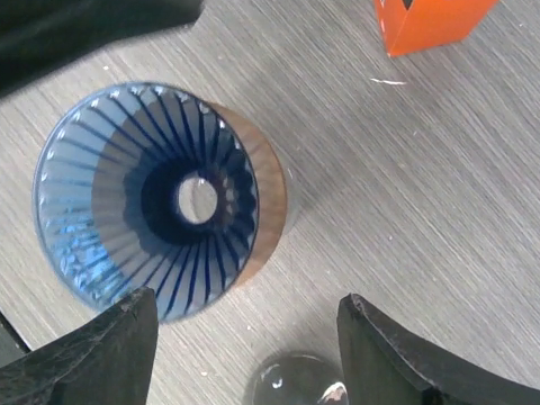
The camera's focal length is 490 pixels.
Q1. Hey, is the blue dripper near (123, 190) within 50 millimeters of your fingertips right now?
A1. Nope

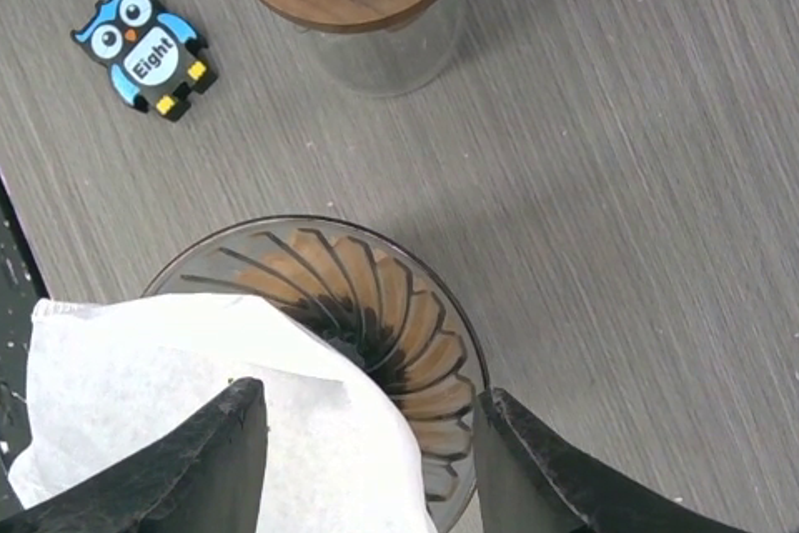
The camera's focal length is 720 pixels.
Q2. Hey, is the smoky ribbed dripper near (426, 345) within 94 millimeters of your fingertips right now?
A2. Yep

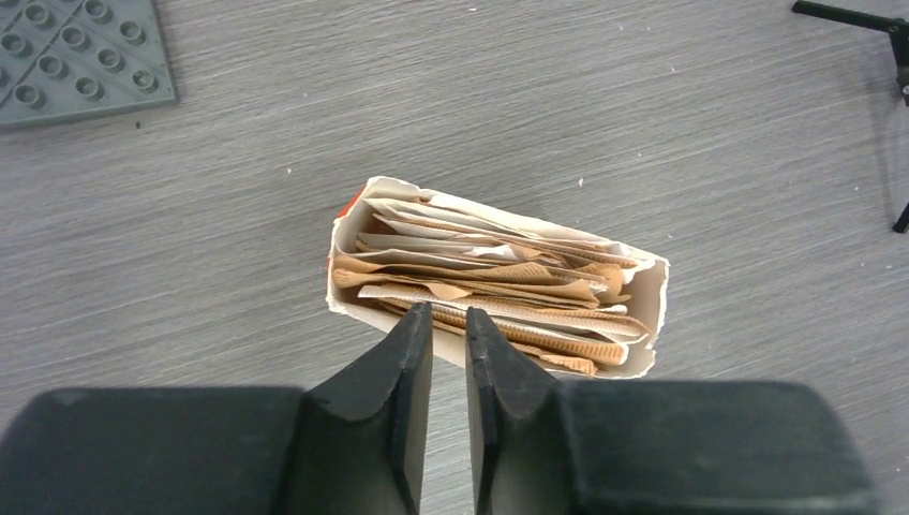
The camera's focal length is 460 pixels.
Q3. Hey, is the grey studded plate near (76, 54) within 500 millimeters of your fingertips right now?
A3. Yep

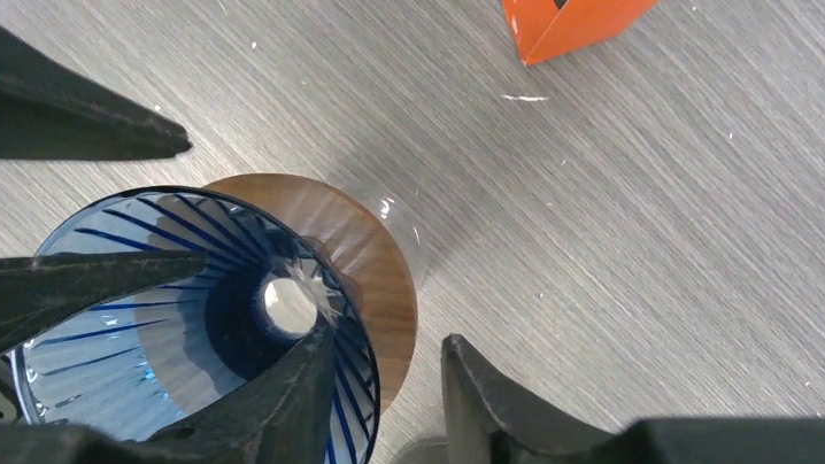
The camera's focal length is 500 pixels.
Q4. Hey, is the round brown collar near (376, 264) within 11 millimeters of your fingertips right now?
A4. Nope

